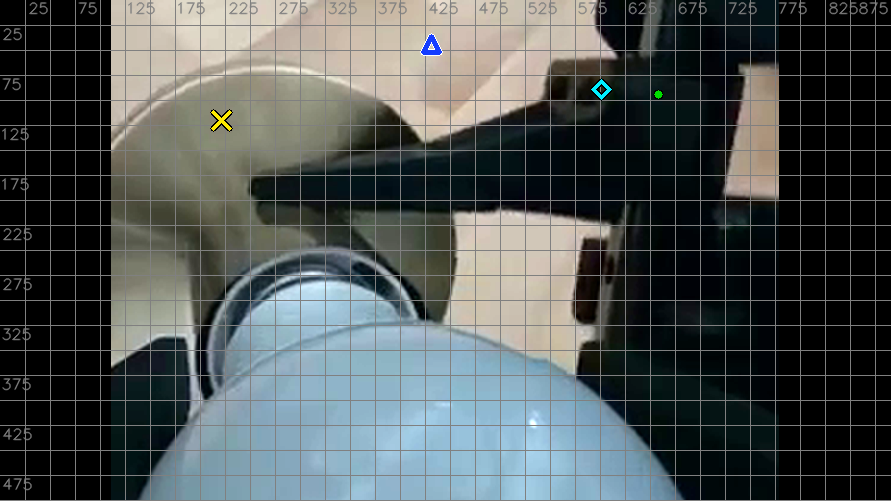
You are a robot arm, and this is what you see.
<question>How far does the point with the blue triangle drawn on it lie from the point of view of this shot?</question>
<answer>Roughly 0.396 m.</answer>
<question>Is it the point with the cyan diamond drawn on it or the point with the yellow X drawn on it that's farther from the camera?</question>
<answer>That would be the point with the yellow X drawn on it.</answer>
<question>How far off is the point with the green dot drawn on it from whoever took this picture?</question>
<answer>0.151 m from the camera.</answer>
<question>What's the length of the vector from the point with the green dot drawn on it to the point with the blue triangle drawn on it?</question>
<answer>Just about 0.261 m.</answer>
